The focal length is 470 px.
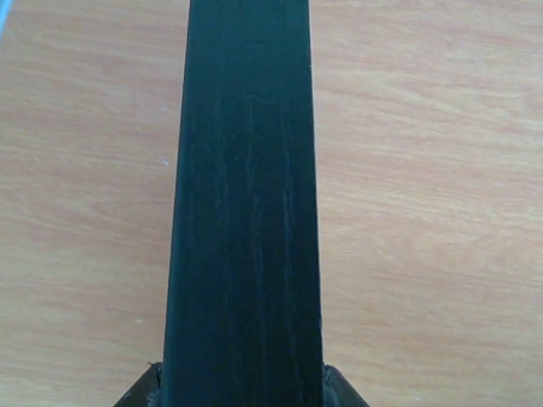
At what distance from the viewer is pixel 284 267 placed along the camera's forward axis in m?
0.087

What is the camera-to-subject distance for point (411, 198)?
476 mm

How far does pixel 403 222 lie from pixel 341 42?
21.7 cm

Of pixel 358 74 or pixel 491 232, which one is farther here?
pixel 358 74

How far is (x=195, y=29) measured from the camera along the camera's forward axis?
110 mm

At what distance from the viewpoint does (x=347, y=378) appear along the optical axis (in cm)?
40.5

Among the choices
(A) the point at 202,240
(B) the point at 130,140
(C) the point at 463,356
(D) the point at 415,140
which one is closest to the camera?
(A) the point at 202,240

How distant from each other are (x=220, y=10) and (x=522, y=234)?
1.491 feet

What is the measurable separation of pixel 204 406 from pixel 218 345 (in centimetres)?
1.2

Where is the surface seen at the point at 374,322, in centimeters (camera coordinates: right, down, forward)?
(9.2, 10.8, 42.5)

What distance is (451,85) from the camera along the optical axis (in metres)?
0.533

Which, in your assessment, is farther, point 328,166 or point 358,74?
point 358,74

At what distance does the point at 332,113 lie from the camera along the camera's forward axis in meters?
0.500

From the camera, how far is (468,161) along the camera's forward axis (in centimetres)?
50.0

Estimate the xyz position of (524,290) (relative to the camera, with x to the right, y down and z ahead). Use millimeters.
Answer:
(240, 83, 456)

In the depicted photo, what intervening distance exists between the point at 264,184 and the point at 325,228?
1.189 feet

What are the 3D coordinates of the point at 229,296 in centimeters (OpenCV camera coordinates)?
(-0.8, 1.7, 8.4)

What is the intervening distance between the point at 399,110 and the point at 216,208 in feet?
1.499

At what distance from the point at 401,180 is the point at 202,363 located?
1.411 feet

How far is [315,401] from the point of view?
7.7 centimetres

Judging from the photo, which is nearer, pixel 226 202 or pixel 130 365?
pixel 226 202

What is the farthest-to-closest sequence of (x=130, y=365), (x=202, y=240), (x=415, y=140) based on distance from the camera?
(x=415, y=140), (x=130, y=365), (x=202, y=240)

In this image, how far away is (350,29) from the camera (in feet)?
1.785
